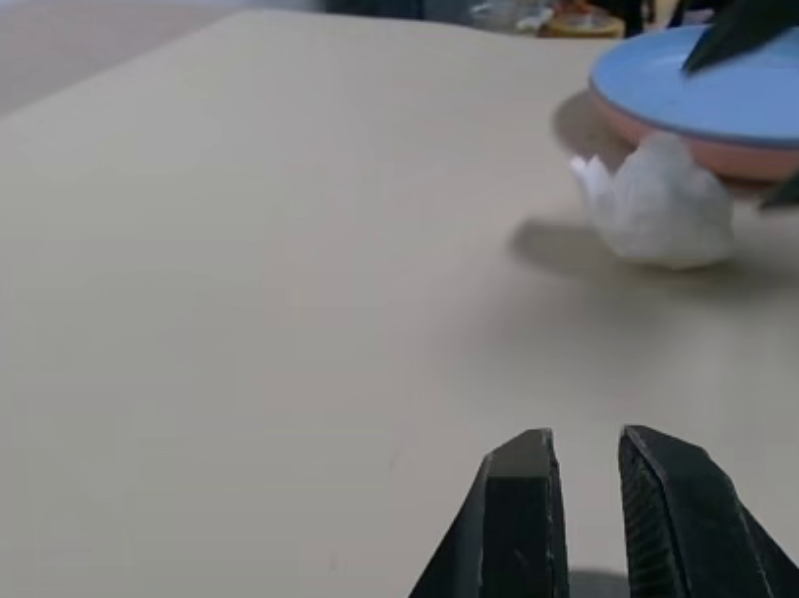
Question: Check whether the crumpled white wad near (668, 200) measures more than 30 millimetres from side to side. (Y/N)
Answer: Y

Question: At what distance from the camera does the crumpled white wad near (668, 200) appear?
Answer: About 29.4 centimetres from the camera.

